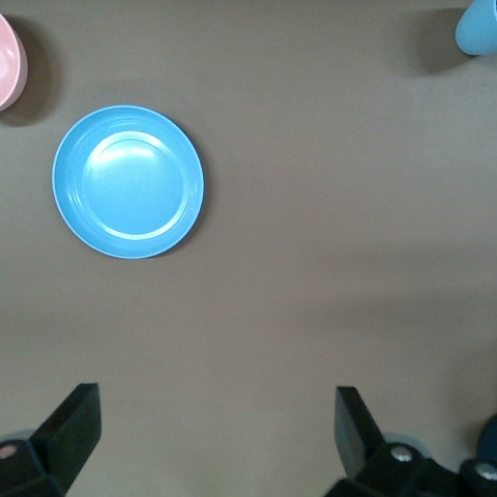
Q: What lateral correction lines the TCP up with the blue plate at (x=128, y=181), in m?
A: 0.146m left
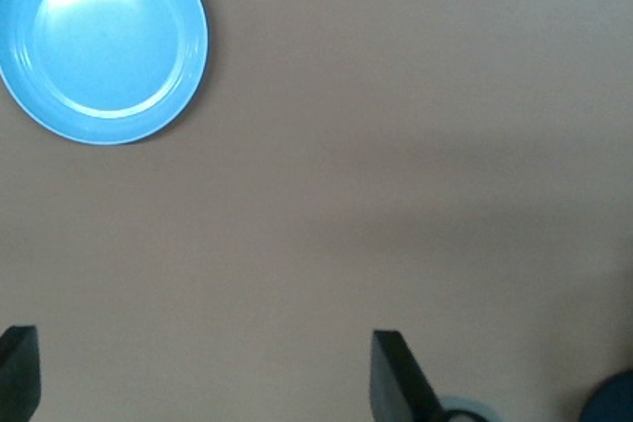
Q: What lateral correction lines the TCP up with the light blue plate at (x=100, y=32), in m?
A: 0.125m left
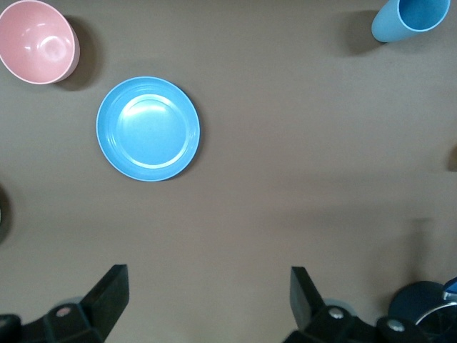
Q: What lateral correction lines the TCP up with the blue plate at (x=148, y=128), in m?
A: 0.147m left
